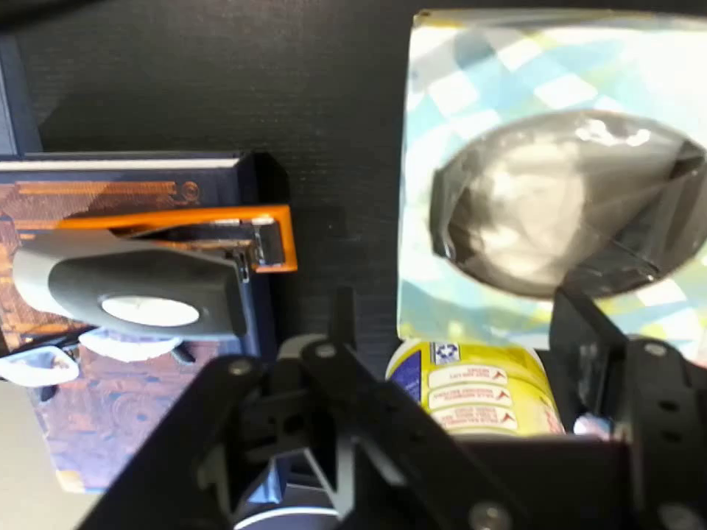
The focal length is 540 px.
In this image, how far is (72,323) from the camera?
31.6cm

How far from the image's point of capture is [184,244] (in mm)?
261

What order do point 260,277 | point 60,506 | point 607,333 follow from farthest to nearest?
point 60,506
point 260,277
point 607,333

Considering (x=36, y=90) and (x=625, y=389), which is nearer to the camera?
(x=625, y=389)

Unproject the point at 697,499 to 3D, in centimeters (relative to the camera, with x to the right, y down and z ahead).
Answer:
(4.6, 3.1, 7.1)

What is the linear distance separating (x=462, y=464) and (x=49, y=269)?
212 mm

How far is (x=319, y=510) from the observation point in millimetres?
397

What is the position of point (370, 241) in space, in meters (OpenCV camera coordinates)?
(0.011, -0.014, 0.333)

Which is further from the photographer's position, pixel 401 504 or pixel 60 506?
pixel 60 506

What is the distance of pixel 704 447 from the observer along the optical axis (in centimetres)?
8.4

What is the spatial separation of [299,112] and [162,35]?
0.270 ft

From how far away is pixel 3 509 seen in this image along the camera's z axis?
1.17 m

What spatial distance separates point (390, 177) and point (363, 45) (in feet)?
0.24

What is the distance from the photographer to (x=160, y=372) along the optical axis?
0.32m

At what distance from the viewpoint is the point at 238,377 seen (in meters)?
0.11

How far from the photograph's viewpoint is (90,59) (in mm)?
302

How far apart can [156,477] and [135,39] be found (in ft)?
0.90

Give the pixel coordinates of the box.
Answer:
(437, 313)
